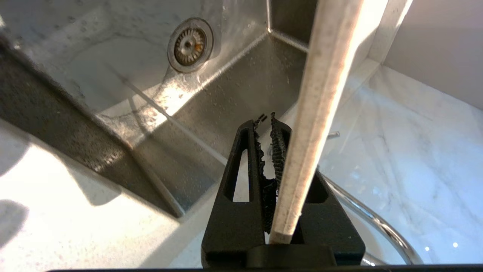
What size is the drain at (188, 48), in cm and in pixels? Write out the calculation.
Real span ≈ 11.6 cm
Edges: (181, 72), (199, 18)
Span in pixels = √((199 - 181)² + (72 - 18)²) = 57 px
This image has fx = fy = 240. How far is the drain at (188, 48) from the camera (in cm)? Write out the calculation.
Distance from the camera = focal length · real span / span in pixels = 240 · 11.6 / 57 = 48.8 cm
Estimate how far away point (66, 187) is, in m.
0.22
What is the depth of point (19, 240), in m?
0.22
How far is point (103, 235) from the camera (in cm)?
30.0
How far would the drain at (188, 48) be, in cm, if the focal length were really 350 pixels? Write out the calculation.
Distance from the camera = focal length · real span / span in pixels = 350 · 11.6 / 57 = 71.2 cm
